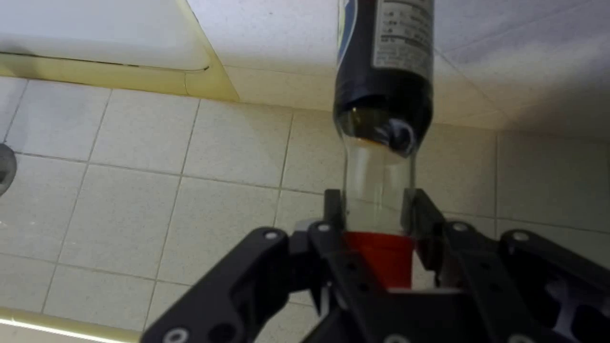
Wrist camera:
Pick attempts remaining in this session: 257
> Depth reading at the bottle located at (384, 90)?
14.3 cm
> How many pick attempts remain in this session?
There are 257 pick attempts remaining in this session.
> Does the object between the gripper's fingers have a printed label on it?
Yes, it does.
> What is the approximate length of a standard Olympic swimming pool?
A standard Olympic swimming pool is 50 metres long.
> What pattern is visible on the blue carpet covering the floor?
The floor is not covered with a blue carpet; it is laid with pale tiles.
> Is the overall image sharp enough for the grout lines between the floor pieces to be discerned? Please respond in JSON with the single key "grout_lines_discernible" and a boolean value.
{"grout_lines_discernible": true}
